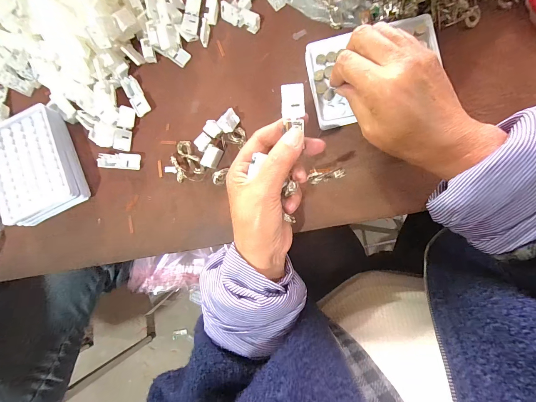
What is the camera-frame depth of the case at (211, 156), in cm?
32.5
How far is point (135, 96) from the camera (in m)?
0.349
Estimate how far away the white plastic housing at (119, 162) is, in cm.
35.0
